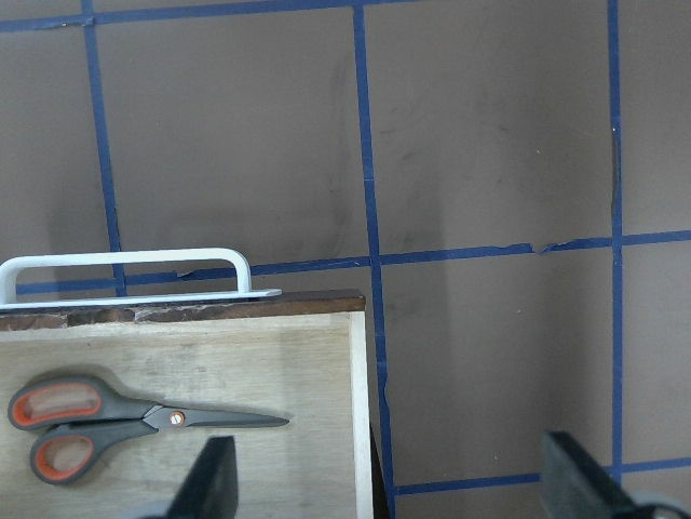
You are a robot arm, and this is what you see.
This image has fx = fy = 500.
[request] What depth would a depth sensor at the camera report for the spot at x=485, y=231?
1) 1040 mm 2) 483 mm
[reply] 2
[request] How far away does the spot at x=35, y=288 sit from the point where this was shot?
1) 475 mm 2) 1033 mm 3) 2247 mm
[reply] 1
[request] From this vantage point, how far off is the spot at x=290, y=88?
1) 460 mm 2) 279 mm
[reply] 1
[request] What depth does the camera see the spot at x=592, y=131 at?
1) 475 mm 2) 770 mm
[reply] 1
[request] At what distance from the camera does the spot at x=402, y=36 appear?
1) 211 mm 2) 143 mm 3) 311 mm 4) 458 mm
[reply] 4
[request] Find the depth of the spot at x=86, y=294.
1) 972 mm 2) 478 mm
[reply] 2
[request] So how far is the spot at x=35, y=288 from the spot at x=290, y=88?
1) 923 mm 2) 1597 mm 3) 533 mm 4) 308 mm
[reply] 4
